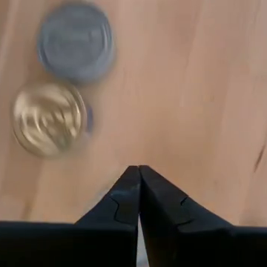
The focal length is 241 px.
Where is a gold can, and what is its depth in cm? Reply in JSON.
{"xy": [49, 119], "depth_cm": 25.3}
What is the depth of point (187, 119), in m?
0.27
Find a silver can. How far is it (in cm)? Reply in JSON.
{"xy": [75, 40], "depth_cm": 25.9}
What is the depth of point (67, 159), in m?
0.29
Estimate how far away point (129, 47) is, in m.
0.28
